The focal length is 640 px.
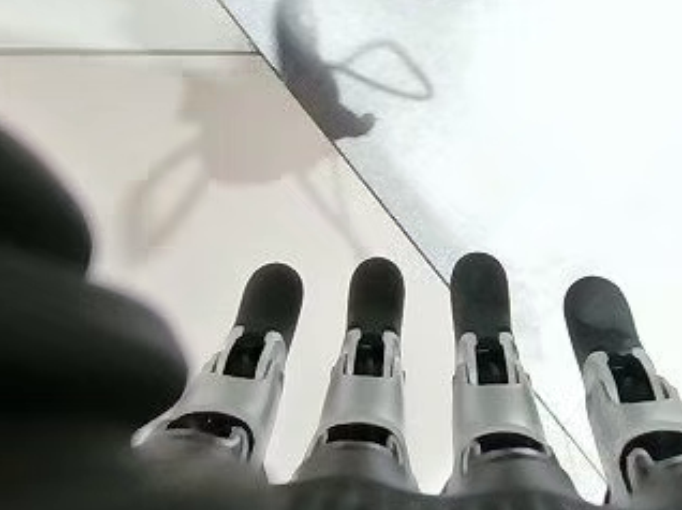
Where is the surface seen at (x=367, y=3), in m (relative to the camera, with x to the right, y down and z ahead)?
(0.023, -0.213, 0.550)

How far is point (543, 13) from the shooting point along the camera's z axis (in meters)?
0.530

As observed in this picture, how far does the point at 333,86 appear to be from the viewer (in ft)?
1.888

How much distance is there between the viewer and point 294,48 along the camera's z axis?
1.871ft

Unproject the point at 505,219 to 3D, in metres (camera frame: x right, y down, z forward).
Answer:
(0.153, -0.033, 0.587)

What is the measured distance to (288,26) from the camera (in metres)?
0.566

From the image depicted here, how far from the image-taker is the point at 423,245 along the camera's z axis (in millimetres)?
605

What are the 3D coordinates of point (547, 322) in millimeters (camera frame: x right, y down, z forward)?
(203, 66, 611)

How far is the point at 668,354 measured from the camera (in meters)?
0.600

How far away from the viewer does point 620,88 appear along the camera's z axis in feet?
1.761

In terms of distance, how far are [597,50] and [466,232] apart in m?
0.189

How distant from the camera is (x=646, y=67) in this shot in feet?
1.733

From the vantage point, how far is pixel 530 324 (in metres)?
0.614
